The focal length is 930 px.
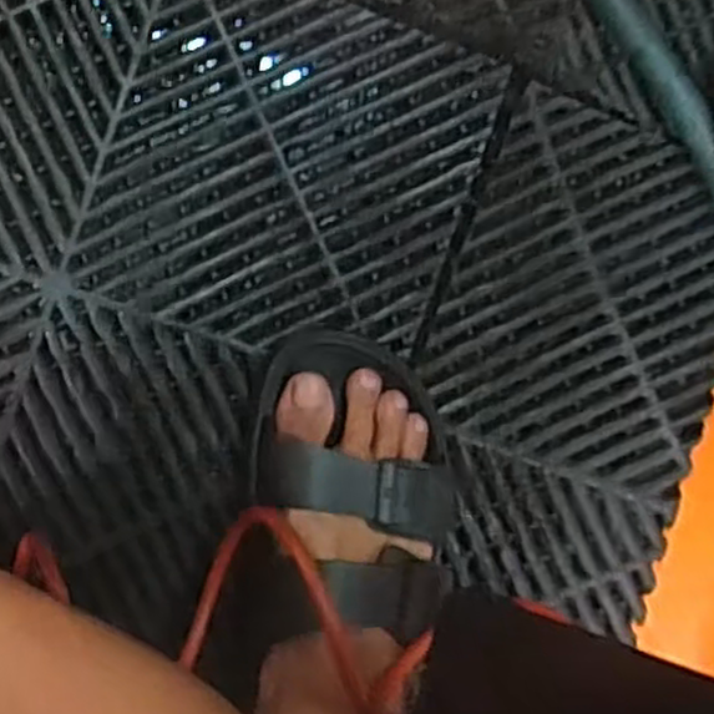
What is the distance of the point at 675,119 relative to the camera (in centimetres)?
55.8

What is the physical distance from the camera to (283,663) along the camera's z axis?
49.6 cm

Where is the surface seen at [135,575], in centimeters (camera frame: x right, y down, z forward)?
(-12.8, 12.3, 53.2)

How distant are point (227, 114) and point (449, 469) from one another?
24.1 centimetres

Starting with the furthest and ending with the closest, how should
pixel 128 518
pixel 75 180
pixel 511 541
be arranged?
1. pixel 511 541
2. pixel 128 518
3. pixel 75 180

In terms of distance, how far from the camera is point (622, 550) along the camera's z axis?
1.963 ft

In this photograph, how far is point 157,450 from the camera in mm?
527

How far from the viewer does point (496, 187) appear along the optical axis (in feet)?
1.794

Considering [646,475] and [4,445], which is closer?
[4,445]

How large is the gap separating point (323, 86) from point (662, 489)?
1.010ft

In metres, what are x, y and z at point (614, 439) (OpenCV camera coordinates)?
(0.145, 0.044, 0.593)

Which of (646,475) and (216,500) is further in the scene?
(646,475)

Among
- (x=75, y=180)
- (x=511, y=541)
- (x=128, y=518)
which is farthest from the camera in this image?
(x=511, y=541)

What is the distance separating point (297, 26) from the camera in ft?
1.643

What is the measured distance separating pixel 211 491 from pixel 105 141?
8.21 inches

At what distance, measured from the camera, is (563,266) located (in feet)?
1.870

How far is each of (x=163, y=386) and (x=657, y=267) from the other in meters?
0.297

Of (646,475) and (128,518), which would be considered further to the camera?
(646,475)

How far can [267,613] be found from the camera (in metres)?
0.528

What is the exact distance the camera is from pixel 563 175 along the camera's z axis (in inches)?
21.94

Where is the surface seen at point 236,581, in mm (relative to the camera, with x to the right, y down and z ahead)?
(-73, 128, 553)

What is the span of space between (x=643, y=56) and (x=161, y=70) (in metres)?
0.275

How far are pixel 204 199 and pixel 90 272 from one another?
3.01 inches
